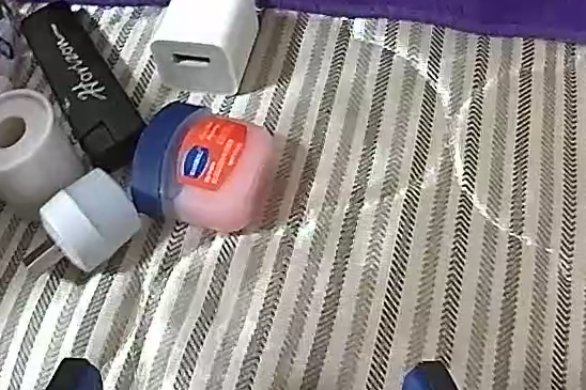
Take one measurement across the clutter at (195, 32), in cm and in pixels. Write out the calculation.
Real size ~ 3.1 cm
Endpoints: (158, 21), (251, 49)
Apparent size = sqrt((251 - 158)**2 + (49 - 21)**2) = 97 px
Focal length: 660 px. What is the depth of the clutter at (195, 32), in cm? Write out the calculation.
Depth = focal length * real size / apparent size = 660 * 3.1 / 97 = 21.1 cm
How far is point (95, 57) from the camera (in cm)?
21.8
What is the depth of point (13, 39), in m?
0.23
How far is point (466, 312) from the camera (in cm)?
16.8
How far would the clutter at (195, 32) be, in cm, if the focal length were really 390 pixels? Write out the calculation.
Depth = focal length * real size / apparent size = 390 * 3.1 / 97 = 12.5 cm
